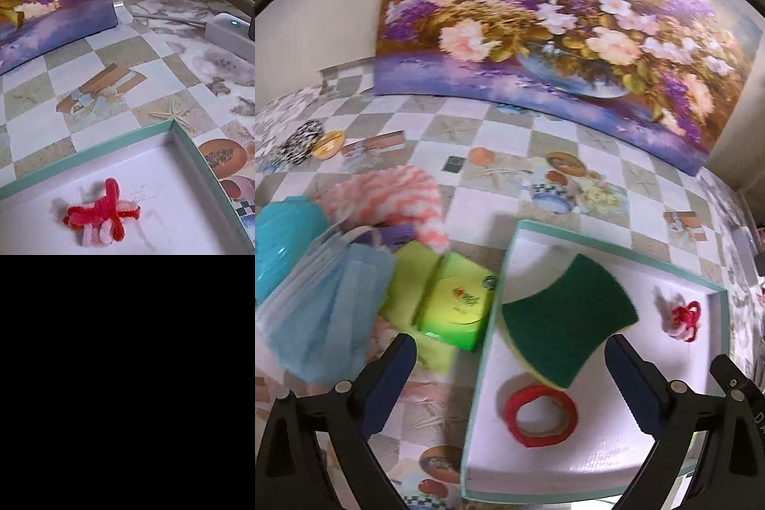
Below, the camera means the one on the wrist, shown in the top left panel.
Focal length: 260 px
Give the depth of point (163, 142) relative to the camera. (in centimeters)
22.9

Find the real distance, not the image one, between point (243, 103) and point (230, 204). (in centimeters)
13.3

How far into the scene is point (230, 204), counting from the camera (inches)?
6.5

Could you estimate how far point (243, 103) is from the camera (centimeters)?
25.8

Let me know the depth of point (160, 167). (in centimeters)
21.9

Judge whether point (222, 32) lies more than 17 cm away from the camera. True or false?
True.

